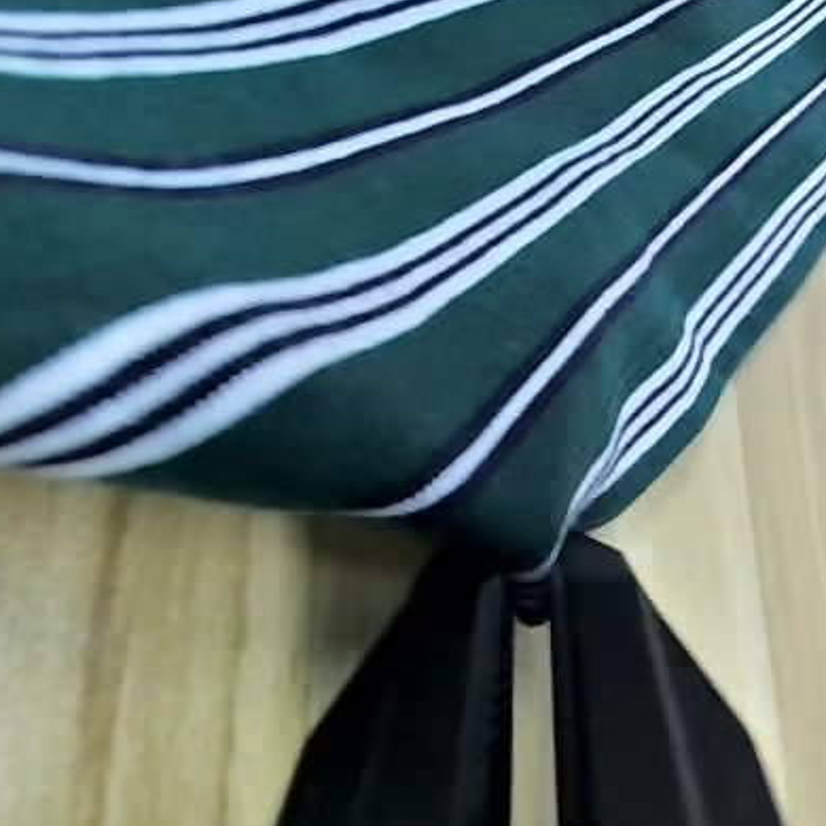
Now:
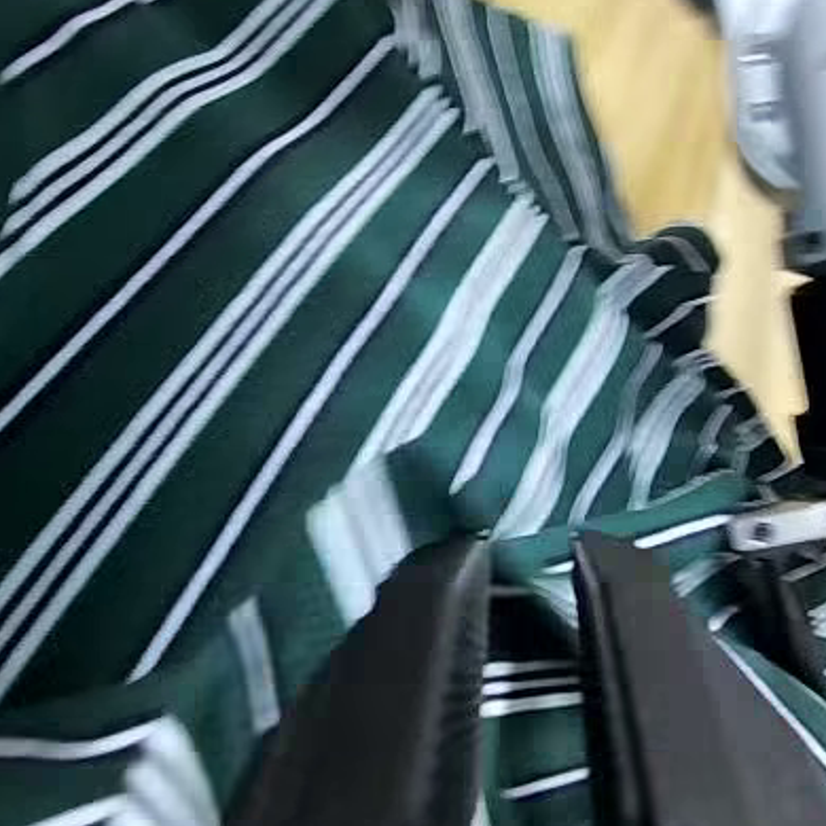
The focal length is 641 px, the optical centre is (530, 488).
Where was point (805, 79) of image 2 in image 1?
out of view
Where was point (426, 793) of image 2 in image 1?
on the gripper
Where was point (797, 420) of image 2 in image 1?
out of view
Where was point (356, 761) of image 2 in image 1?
on the gripper
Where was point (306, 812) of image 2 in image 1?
on the gripper
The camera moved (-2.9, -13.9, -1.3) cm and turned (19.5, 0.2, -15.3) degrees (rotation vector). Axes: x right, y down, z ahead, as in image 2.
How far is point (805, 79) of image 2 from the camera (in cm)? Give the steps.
Match in image 1: out of view, so can't triangulate
Estimated depth ≈ 13.7 cm
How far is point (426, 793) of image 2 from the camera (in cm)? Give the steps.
Match in image 1: it moves with the camera, so can't triangulate
Estimated depth ≈ 5.8 cm
